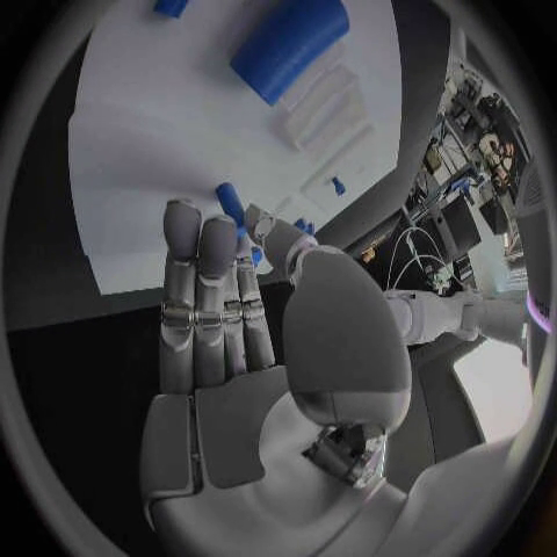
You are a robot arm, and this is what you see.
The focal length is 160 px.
In this image, the depth of the spot at column 356, row 224 is roughly 45.4 cm.
The real-world distance between the small blue peg at column 230, row 203 and the spot at column 384, row 147 is approximately 23.5 cm.
Of the two, the small blue peg at column 230, row 203 and the spot at column 302, row 180, the farther is the spot at column 302, row 180.
From the look of it, the spot at column 384, row 147 is 16.8 cm from the camera.
Between the spot at column 360, row 225 and the spot at column 268, row 143, the one that comes first in depth is the spot at column 268, row 143.
The z-distance from the camera to the spot at column 334, row 157 is 15.8 cm.
The spot at column 340, row 218 has a depth from the camera of 35.6 cm.
